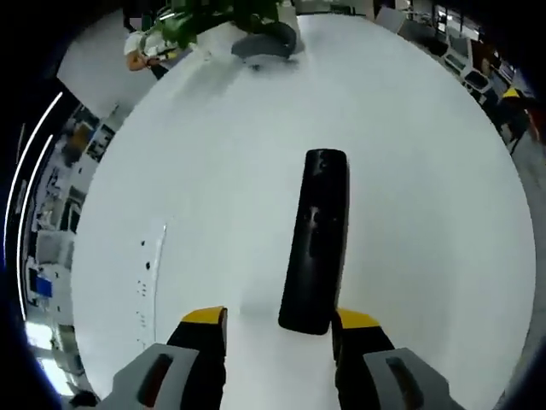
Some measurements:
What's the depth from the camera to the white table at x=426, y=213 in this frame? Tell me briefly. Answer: 134 mm from the camera.
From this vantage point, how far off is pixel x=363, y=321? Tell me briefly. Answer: The depth is 81 mm.
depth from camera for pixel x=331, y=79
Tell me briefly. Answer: Pixel x=331, y=79 sits about 220 mm away.
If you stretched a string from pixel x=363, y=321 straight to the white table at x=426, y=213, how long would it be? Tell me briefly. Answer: They're about 126 mm apart.
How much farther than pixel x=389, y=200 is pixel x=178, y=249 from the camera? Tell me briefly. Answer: It's 33 mm farther away.
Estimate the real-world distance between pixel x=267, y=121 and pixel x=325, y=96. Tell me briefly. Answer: It's about 93 mm.
